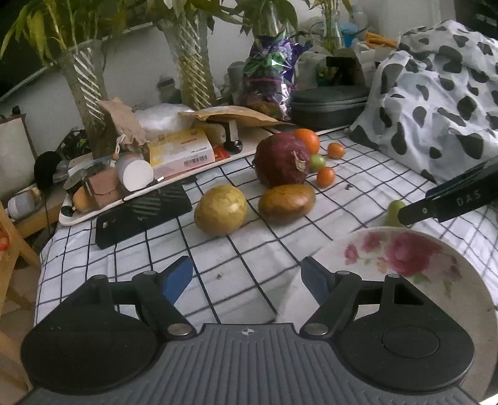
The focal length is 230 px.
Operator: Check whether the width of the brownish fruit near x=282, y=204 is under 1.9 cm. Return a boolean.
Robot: False
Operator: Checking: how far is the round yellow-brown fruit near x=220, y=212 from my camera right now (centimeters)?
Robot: About 23.0 cm.
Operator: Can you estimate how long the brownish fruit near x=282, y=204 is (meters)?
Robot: About 0.067 m.
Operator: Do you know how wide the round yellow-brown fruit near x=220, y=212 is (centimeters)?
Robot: About 5.1 cm.
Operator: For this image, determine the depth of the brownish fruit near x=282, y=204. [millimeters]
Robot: About 243 mm.
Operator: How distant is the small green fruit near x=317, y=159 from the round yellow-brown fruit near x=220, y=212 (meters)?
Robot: About 0.182 m.
